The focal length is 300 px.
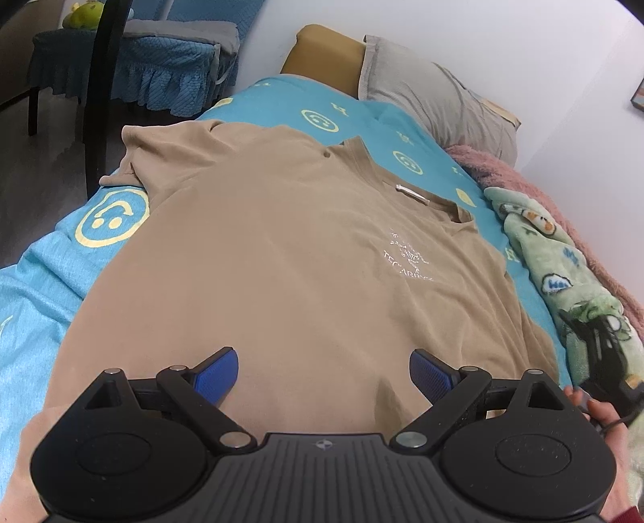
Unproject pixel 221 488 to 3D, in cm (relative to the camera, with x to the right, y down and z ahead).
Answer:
(-1.9, 3.9, 4.3)

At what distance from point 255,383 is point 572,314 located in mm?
615

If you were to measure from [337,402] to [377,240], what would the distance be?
0.555 feet

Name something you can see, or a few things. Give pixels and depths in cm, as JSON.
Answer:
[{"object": "shirt", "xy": [290, 258], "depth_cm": 23.2}]

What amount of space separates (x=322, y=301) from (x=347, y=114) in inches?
22.44

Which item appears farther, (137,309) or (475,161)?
(475,161)

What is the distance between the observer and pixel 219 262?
199mm

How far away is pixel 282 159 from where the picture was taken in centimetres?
31.8

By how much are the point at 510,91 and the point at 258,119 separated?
108.4 cm

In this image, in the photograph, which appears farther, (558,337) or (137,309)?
(558,337)

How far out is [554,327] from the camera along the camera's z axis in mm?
484

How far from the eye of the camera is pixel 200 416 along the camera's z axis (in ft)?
0.223

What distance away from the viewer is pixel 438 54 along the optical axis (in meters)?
0.819

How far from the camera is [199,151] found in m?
0.273

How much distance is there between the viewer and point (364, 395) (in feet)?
0.606

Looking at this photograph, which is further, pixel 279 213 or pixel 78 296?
pixel 279 213

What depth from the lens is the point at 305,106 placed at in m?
0.547

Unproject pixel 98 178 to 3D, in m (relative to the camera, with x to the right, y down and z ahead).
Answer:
(-0.603, -0.271, 0.597)
